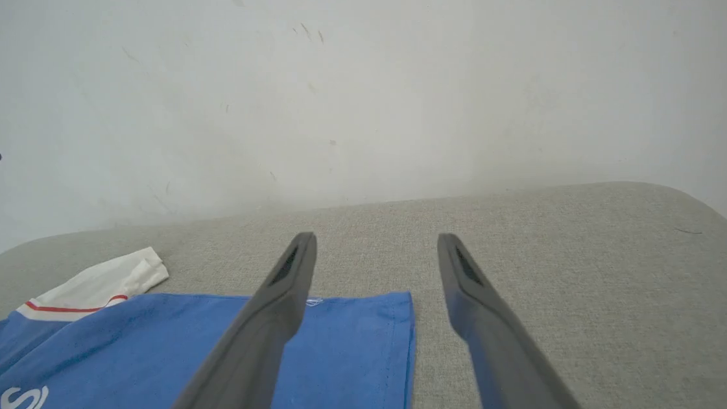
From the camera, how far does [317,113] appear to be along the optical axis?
51.2cm

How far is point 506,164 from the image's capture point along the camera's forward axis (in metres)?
0.52

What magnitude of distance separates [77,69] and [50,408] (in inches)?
20.40

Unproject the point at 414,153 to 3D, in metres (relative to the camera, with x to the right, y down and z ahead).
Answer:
(0.085, -0.085, 0.531)

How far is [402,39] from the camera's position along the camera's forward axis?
0.43m

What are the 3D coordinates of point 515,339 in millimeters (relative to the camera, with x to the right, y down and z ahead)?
(33, 29, 68)

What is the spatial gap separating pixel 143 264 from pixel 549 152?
591 millimetres

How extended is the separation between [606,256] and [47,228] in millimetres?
1118

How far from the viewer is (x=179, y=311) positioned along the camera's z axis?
31.2 cm

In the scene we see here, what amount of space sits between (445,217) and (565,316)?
162mm

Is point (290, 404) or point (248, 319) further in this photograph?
point (290, 404)

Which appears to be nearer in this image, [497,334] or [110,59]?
[497,334]

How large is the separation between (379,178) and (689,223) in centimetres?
40.9

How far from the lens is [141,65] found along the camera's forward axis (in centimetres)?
50.2

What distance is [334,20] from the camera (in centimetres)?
42.2

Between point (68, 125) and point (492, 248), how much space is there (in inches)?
29.91

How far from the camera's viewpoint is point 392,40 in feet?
1.41

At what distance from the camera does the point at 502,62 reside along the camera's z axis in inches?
16.82

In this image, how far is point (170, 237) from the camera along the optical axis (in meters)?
0.45

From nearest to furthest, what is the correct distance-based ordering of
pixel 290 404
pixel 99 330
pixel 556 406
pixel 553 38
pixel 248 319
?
pixel 556 406, pixel 248 319, pixel 290 404, pixel 99 330, pixel 553 38

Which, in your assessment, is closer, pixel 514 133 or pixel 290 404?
pixel 290 404

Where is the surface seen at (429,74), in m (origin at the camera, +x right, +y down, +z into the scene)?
(0.095, -0.186, 0.450)

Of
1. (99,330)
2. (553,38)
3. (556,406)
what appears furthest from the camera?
(553,38)
